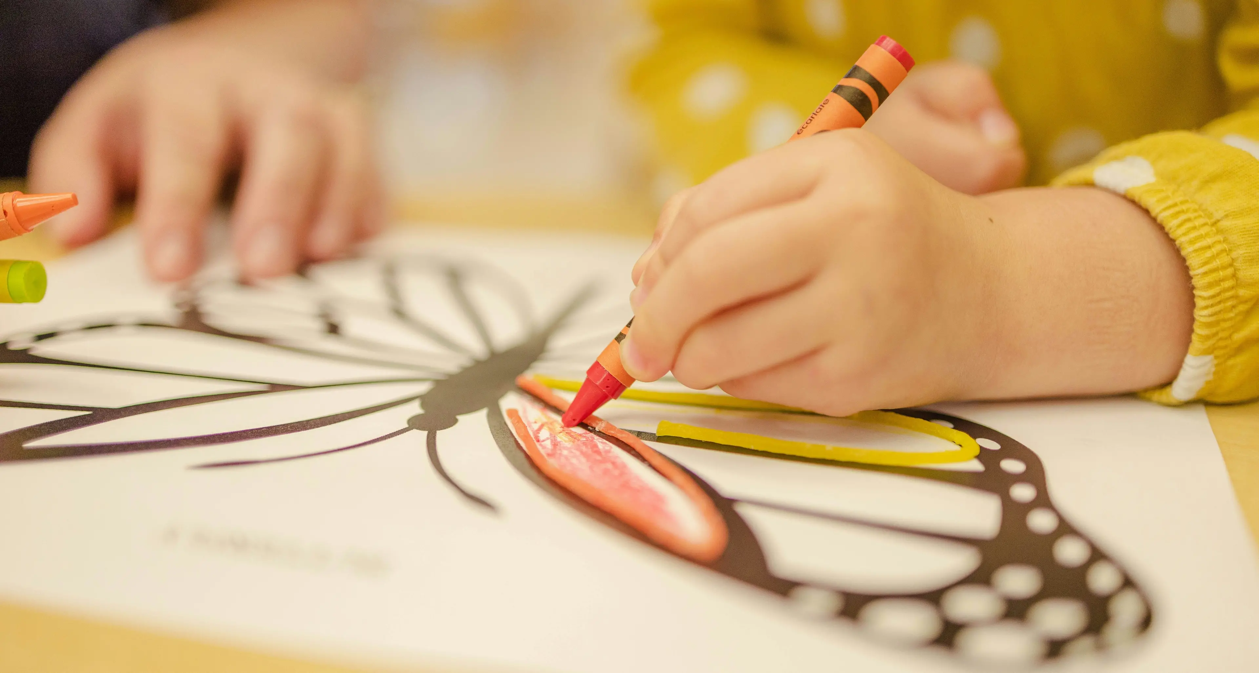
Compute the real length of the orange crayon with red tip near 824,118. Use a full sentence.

The maximum extent of the orange crayon with red tip near 824,118 is roughly 88 mm.

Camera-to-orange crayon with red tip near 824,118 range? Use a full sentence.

The camera's distance to the orange crayon with red tip near 824,118 comes out to 159 mm.

